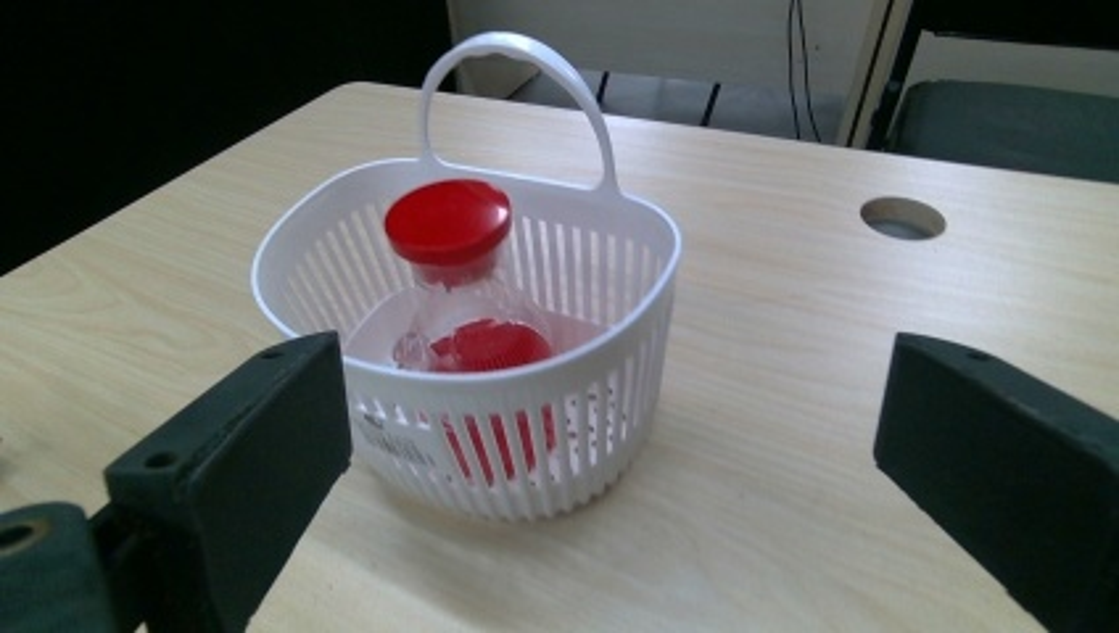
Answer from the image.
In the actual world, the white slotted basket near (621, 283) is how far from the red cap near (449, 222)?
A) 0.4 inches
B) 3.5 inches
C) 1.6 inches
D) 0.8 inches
B) 3.5 inches
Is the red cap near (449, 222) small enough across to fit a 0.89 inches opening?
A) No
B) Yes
A) No
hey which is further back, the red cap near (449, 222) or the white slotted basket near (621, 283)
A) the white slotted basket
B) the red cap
A) the white slotted basket
